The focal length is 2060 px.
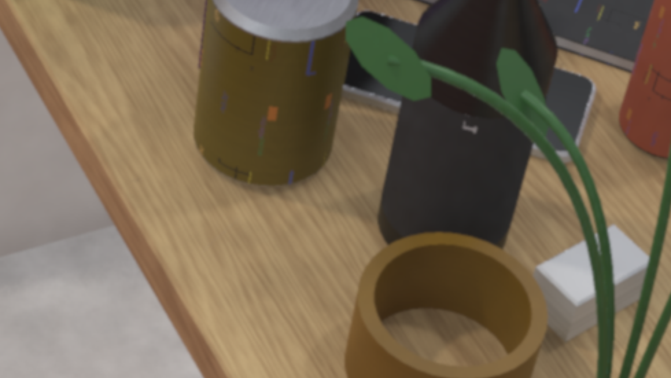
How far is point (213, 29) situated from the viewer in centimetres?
102.2

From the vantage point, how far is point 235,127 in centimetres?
104.7

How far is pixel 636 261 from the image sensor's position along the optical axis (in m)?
1.034

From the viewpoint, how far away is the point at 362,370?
974mm

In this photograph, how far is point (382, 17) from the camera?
1.171 meters

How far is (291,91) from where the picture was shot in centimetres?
102.5
